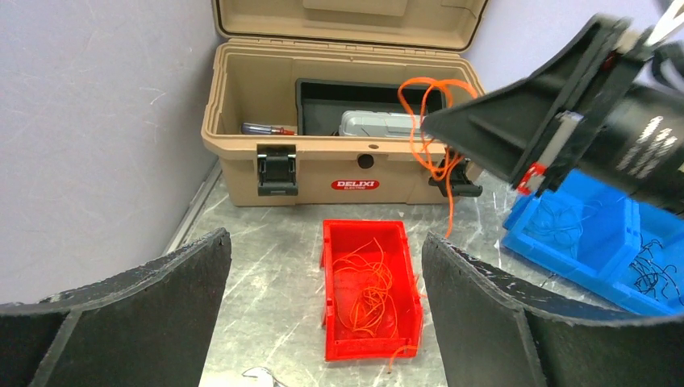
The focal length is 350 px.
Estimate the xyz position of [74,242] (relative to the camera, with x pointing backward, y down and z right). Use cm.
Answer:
(-37.1, 5.0, -28.7)

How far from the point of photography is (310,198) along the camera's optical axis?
1.932 feet

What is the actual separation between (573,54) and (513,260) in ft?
1.576

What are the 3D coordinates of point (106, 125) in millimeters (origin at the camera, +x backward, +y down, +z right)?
(-374, -76, -254)

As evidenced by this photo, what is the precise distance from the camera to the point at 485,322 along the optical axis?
0.083 metres

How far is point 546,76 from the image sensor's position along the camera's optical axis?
20.3 cm

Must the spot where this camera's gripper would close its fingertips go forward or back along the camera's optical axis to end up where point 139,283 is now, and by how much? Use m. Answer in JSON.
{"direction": "back", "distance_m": 0.064}

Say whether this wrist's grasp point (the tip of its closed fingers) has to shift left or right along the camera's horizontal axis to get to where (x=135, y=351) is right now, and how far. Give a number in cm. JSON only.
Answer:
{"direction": "left", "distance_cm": 4.1}

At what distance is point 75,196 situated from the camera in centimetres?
35.5

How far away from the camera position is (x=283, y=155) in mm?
462

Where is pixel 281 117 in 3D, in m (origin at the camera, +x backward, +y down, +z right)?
(-0.685, -0.154, -0.118)

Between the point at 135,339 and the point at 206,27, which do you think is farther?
the point at 206,27

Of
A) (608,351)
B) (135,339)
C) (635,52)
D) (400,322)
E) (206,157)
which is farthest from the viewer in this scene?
(206,157)

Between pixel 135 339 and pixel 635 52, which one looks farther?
pixel 635 52

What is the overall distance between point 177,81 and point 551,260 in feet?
2.077

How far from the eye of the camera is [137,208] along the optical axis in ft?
1.524

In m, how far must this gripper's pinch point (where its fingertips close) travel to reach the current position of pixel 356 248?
0.405

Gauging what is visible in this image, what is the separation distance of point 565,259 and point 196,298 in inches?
23.57

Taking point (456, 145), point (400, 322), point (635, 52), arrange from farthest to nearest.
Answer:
point (400, 322)
point (456, 145)
point (635, 52)

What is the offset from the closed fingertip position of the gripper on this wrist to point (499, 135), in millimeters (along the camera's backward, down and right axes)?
(-75, -56, 109)

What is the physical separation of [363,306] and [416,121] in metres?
0.302

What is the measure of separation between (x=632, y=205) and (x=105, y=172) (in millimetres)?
763

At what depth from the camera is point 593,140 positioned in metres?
0.189

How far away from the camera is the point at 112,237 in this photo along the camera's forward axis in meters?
0.429

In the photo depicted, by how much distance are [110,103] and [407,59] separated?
1.537ft

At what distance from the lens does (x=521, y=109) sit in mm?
219

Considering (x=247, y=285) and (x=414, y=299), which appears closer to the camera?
(x=414, y=299)
